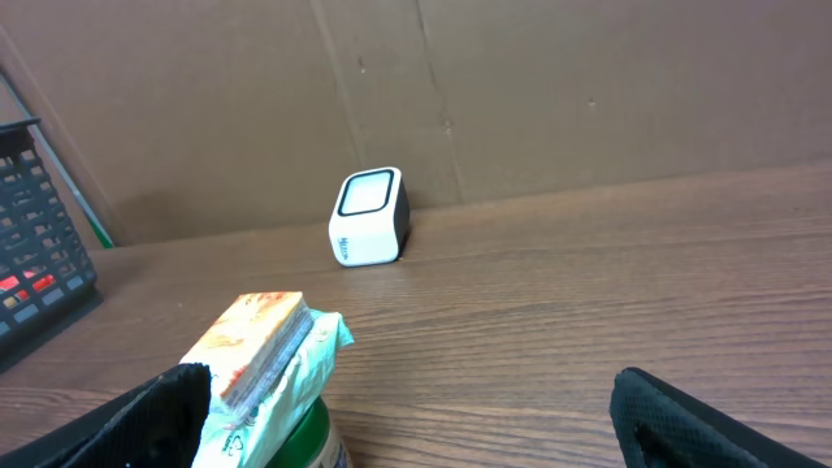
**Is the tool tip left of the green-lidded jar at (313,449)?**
no

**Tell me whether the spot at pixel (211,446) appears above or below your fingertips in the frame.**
below

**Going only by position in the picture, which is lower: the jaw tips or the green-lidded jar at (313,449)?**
the green-lidded jar at (313,449)

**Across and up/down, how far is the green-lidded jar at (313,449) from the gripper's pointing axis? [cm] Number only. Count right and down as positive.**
(-5.5, 13.5)

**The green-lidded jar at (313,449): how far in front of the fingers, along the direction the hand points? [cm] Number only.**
8.9

